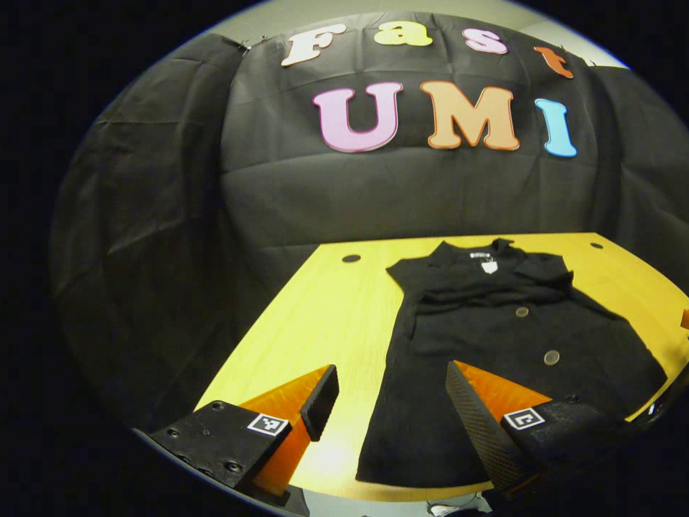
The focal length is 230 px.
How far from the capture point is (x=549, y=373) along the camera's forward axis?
152 mm

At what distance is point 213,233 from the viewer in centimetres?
75.6

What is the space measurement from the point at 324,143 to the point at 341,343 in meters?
0.70

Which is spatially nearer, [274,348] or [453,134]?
[274,348]

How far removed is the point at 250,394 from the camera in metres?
0.24

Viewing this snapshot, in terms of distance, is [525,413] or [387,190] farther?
[387,190]

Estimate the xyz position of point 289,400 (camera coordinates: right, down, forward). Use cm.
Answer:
(-3.1, 7.8, 9.0)

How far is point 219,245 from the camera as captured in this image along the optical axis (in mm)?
802

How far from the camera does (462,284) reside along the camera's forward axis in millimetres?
361

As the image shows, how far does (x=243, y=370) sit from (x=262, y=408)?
263 millimetres

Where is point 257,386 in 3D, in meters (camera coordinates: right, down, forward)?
(-0.132, 0.197, 0.253)

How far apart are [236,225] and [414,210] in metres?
0.71

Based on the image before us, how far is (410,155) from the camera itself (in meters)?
0.64

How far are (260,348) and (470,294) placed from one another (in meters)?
0.37

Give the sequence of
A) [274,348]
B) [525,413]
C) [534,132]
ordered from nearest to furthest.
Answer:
[525,413] → [274,348] → [534,132]

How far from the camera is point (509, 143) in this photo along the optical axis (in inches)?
20.43

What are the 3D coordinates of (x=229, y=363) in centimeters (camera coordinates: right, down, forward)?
(-19.7, 18.8, 29.9)

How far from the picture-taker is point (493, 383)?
0.08 meters

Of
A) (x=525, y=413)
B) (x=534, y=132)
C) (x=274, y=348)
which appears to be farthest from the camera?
(x=534, y=132)

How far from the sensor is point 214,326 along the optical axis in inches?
26.13

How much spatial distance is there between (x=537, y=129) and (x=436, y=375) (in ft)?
2.98

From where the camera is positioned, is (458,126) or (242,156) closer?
(458,126)

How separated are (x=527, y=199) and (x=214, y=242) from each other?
116.5 cm
